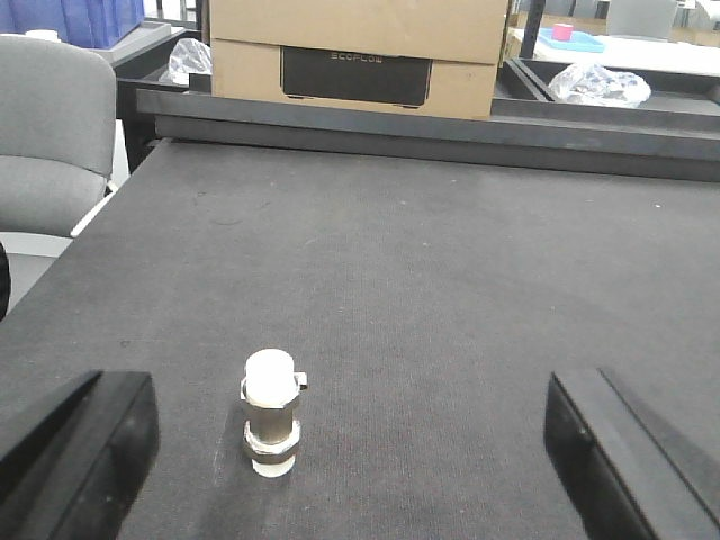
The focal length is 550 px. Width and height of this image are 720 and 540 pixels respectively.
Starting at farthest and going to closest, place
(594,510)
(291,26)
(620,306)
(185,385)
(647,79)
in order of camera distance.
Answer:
(647,79)
(291,26)
(620,306)
(185,385)
(594,510)

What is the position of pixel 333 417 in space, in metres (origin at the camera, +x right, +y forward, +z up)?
(-0.012, 0.455, -0.142)

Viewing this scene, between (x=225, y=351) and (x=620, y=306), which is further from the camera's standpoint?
(x=620, y=306)

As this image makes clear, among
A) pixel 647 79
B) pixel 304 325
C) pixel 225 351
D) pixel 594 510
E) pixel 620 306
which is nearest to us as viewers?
pixel 594 510

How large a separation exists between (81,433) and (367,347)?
17.87 inches

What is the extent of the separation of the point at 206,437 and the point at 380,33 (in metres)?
0.662

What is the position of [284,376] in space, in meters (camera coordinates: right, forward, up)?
(-0.042, 0.365, -0.086)

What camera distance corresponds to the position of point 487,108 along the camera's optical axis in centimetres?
92.0

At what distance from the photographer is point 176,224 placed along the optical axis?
0.703m

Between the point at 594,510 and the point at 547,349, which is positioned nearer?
the point at 594,510

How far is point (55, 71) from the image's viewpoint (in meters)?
1.079

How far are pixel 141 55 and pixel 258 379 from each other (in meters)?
1.360

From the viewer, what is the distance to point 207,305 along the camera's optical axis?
56.8cm

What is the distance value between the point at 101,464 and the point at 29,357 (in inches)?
18.75

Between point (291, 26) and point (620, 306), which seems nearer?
point (620, 306)

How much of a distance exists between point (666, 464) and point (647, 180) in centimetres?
99.4

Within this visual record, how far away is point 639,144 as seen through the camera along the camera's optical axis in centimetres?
92.9

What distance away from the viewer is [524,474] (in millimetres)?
425

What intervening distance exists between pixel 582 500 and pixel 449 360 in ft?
1.463

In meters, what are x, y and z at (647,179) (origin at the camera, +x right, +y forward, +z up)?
(0.510, 0.954, 0.112)

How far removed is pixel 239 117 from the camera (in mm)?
896

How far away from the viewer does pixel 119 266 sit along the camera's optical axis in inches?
24.36

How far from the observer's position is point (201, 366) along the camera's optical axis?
494 mm
